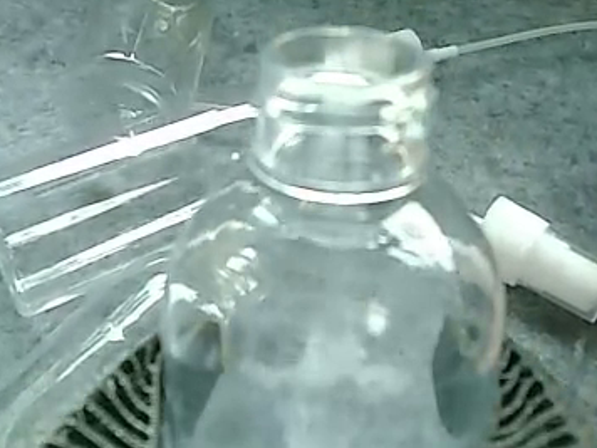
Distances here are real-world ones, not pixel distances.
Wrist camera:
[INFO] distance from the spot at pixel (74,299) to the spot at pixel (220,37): 0.131 m
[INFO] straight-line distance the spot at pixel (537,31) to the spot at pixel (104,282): 0.207 m
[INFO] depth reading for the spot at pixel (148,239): 0.240 m
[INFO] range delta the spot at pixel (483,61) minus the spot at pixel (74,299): 0.080 m
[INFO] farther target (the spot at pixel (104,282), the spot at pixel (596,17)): the spot at pixel (596,17)
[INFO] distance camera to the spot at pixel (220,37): 0.305 m
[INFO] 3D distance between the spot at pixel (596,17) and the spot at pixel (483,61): 0.065 m
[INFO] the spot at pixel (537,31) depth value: 0.316 m
